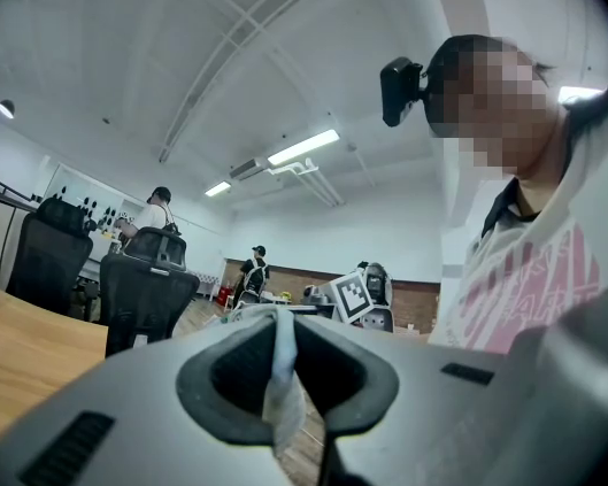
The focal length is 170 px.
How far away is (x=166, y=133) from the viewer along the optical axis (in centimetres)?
265.3

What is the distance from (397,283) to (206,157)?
4.575m

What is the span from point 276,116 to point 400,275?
3.043m

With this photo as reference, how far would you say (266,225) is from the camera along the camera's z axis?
170.62 inches

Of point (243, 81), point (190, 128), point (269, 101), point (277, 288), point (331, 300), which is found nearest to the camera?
point (331, 300)

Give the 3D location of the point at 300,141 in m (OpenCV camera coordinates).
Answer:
(-0.020, -1.327, 2.062)

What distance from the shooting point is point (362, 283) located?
0.881 ft

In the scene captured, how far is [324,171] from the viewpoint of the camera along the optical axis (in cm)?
313.2

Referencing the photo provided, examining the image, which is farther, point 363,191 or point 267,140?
point 363,191

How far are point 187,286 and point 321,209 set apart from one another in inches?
120.26

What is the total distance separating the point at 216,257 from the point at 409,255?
485.6 centimetres

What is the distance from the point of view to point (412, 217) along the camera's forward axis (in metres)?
2.533

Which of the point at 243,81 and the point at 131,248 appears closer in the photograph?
the point at 131,248

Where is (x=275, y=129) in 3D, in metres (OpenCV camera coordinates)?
(-0.437, -1.882, 2.488)

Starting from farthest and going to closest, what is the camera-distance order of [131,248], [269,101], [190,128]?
[190,128] > [269,101] > [131,248]

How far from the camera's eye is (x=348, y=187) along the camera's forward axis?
3309mm

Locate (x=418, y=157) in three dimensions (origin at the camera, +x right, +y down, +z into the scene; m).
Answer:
(1.871, -1.314, 2.369)

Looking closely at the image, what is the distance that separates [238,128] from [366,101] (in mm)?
2110

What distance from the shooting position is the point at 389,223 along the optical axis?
272.0 cm

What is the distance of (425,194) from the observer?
2.462m

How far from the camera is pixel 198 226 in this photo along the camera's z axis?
4422mm

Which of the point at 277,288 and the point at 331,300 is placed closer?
the point at 331,300

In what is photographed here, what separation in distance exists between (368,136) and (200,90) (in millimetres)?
2655
